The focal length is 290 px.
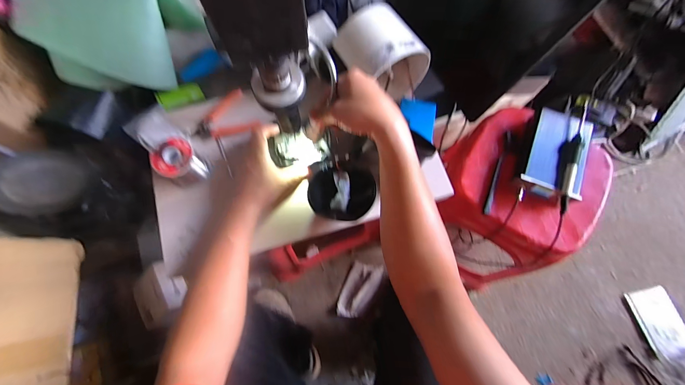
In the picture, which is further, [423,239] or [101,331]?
[101,331]

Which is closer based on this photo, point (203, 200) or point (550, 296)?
point (203, 200)

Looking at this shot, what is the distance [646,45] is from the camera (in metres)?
0.824

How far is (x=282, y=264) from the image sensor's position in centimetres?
74.1

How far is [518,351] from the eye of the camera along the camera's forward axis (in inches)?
33.02

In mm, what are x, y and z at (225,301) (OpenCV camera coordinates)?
(-165, 155, 411)

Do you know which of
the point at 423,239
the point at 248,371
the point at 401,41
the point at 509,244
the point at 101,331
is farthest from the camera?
the point at 101,331

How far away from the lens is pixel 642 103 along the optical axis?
2.878ft

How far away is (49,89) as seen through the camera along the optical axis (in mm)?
779

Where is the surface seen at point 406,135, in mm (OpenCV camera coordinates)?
(77, -69, 350)

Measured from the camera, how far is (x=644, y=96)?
877mm

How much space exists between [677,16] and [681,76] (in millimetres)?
164

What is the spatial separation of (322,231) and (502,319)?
0.715m

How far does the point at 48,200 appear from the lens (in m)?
0.696

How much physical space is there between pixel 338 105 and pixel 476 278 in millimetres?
687

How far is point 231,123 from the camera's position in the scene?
1.728ft

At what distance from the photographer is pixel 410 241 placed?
361mm

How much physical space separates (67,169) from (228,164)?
0.561m

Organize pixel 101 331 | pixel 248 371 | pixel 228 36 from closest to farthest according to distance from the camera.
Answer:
pixel 228 36 < pixel 248 371 < pixel 101 331

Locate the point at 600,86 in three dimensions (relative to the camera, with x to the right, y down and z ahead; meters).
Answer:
(0.759, -0.313, 0.852)

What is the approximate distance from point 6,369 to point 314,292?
0.627 metres

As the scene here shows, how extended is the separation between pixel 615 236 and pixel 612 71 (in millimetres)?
499

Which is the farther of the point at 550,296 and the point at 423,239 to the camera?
the point at 550,296
